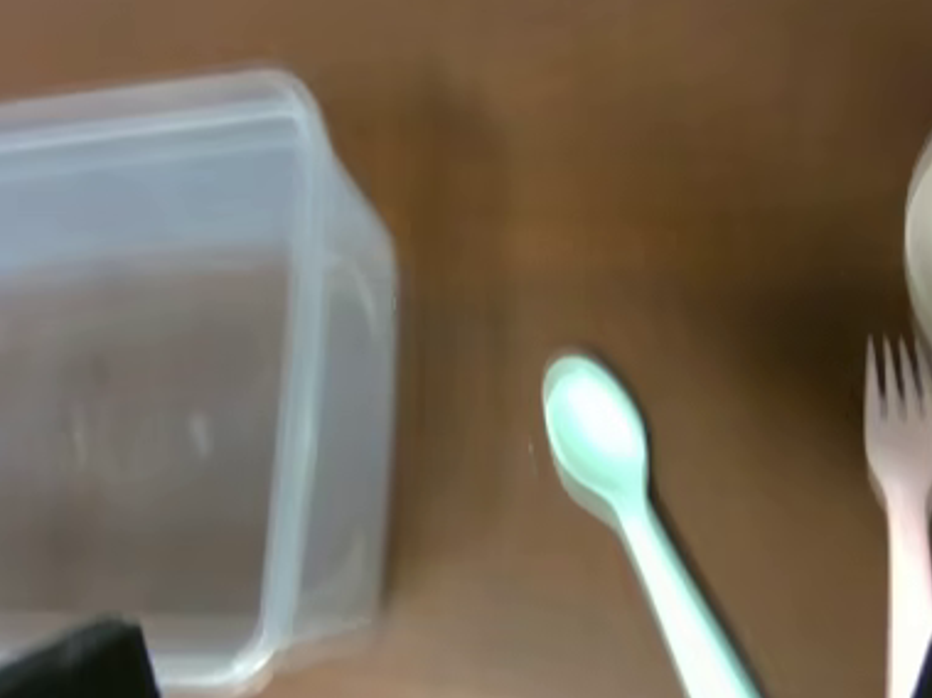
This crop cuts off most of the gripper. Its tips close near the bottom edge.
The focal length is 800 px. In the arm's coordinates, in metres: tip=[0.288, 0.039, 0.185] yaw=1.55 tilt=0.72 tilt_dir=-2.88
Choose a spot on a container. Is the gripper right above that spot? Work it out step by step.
Container: at (72, 281)
Where the gripper would land: (653, 639)
Error right in the image ≈ -0.264 m
Error up in the image ≈ 0.156 m
Image right, in the arm's axes = (cos(yaw), sin(yaw)) = (cos(1.55), sin(1.55)) = (0.021, 1.000)
Image up, in the arm's axes = (-sin(yaw), cos(yaw)) = (-1.000, 0.021)
Move = error right · image right + error up · image up = -0.264 · (0.021, 1.000) + 0.156 · (-1.000, 0.021) = (-0.162, -0.261) m
Target = tip + move = (0.288, 0.039) + (-0.162, -0.261) = (0.126, -0.222) m
Distance to move = √((-0.162)² + (-0.261)²) = 0.307 m
Lined up (within 0.02 m)? 0.307 ≥ 0.02, so no
